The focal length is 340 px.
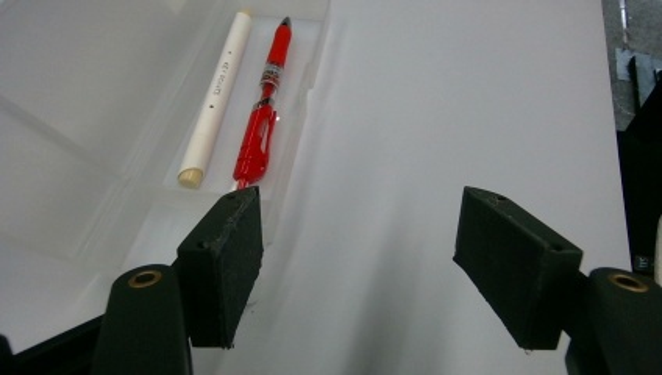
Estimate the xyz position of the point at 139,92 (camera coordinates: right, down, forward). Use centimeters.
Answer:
(-12.4, -6.1, 21.8)

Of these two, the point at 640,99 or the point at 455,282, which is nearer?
the point at 455,282

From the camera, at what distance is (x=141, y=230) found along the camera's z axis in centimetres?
17.0

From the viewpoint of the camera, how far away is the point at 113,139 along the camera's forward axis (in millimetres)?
199

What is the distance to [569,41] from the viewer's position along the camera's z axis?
243 millimetres

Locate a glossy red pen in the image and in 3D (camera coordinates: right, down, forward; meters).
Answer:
[259, 128], at (-0.040, -0.033, 0.189)

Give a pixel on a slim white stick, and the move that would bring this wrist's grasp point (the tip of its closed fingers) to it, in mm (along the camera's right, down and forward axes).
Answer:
[213,97], offset (-80, -61, 87)

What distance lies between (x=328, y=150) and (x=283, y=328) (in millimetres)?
97

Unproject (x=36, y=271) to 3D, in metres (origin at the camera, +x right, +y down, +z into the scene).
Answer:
(-0.140, 0.040, 0.160)

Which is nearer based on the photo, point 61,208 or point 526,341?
point 526,341

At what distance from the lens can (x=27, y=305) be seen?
0.498ft

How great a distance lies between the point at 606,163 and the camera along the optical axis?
0.618ft

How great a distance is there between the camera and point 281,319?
148 millimetres

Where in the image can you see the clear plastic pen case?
(142, 178)

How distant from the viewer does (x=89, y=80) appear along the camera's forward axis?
0.220 metres

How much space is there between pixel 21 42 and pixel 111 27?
54 millimetres

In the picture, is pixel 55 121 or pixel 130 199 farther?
pixel 55 121

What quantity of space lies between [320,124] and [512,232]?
0.145 meters

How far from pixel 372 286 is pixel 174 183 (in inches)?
4.66

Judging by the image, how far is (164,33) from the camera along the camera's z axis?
0.237 metres
